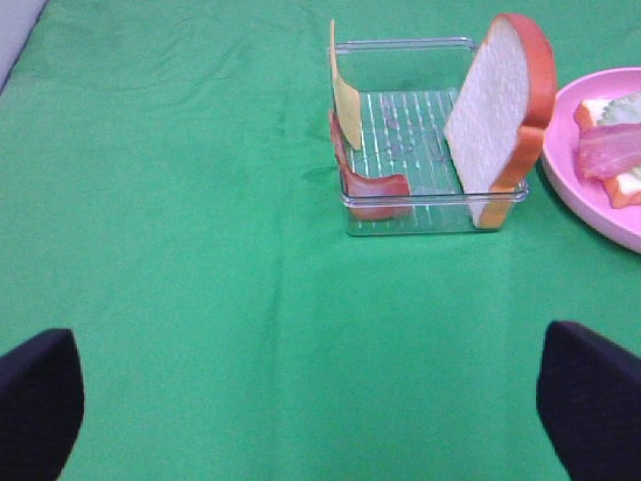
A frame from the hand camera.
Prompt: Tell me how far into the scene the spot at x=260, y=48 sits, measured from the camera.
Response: Approximately 595 millimeters.

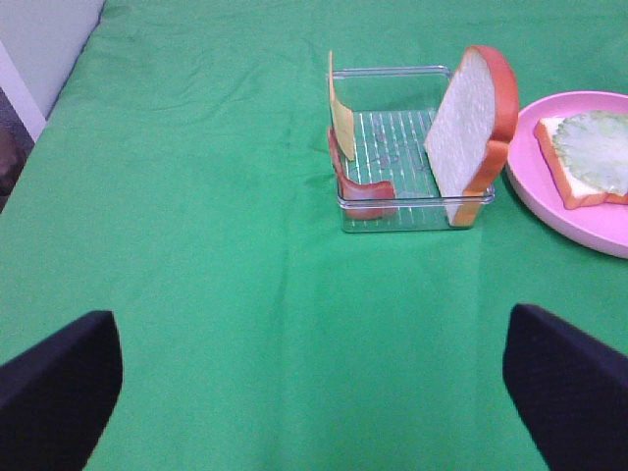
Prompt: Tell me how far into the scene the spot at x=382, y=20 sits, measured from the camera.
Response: Approximately 681 millimeters.

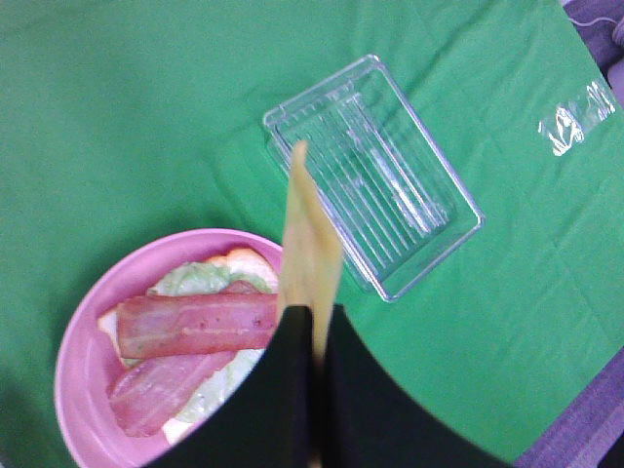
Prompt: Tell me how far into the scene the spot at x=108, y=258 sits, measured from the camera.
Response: Approximately 380 millimeters.

